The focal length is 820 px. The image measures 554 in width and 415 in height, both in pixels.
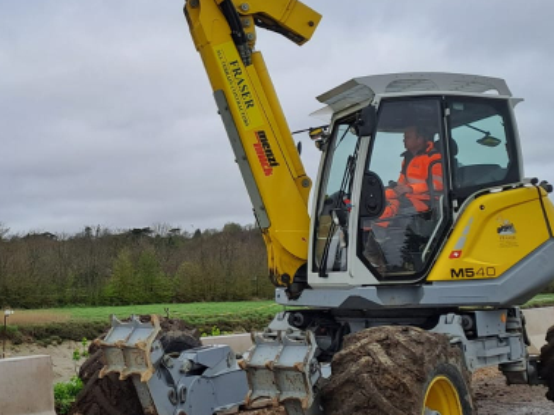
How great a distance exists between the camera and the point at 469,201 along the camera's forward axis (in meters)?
6.76

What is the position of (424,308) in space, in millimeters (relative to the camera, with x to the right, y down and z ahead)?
(1133, 781, 6788)

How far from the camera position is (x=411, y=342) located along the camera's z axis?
527 cm

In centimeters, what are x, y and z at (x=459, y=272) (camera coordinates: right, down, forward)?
(136, 48, 657)

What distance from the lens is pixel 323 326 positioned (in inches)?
287

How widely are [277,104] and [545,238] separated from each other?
8.12 feet

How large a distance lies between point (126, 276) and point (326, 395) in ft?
137

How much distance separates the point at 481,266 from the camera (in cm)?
666

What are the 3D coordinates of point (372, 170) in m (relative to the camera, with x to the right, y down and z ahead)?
(0.76, -0.30, 6.77)

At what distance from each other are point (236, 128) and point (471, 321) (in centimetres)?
246

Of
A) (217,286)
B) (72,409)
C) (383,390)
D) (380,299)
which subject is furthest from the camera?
(217,286)

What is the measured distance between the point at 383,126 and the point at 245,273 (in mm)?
42076

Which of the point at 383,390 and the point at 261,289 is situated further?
the point at 261,289

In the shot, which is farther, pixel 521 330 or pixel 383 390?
pixel 521 330

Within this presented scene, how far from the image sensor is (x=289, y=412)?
5107 millimetres

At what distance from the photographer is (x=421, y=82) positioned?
22.8 feet

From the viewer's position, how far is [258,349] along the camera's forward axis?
5.30m

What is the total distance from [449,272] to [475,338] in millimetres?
702

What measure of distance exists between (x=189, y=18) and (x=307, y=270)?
96.2 inches

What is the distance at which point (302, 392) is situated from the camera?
497 centimetres

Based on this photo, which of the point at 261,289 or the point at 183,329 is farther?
the point at 261,289

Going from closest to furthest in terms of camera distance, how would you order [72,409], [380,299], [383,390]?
[383,390], [380,299], [72,409]

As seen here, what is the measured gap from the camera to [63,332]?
25065 mm
